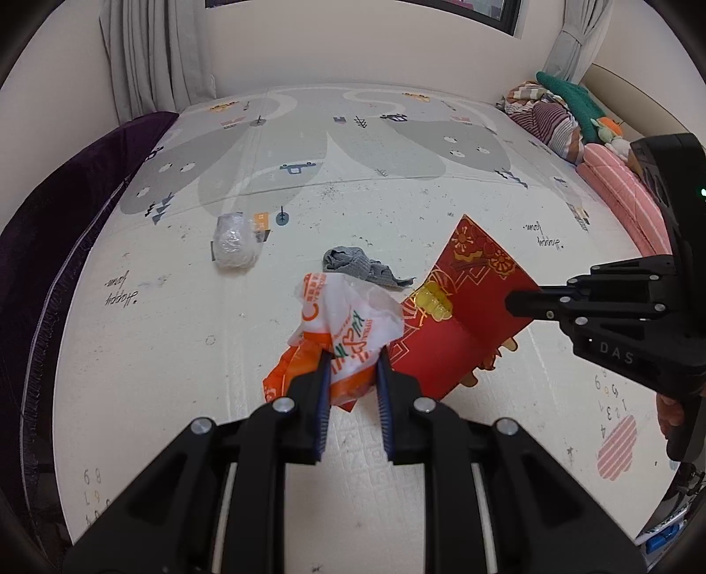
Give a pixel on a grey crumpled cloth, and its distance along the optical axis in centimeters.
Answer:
(360, 265), 34.0 centimeters

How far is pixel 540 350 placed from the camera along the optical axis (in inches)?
12.48

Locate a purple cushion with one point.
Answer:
(58, 212)

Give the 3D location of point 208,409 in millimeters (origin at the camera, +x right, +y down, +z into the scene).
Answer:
(-163, 137, 247)

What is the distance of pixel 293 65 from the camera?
858 millimetres

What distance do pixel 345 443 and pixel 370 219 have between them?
0.323 meters

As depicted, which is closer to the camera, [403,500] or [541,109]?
[403,500]

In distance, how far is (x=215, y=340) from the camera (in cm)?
29.3

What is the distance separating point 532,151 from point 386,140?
24.14 inches

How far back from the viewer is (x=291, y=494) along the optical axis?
209mm

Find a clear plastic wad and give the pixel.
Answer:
[234, 241]

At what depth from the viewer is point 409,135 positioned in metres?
0.637

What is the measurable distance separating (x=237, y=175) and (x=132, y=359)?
393 millimetres

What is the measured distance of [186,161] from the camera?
0.532 m

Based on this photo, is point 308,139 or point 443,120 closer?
point 308,139

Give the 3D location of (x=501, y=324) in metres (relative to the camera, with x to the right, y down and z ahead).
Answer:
(0.110, 0.028, 0.179)

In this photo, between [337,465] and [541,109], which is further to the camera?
[541,109]

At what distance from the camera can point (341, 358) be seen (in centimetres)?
10.2

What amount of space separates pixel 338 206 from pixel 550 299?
36.0cm

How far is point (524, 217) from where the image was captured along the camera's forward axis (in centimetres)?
47.7
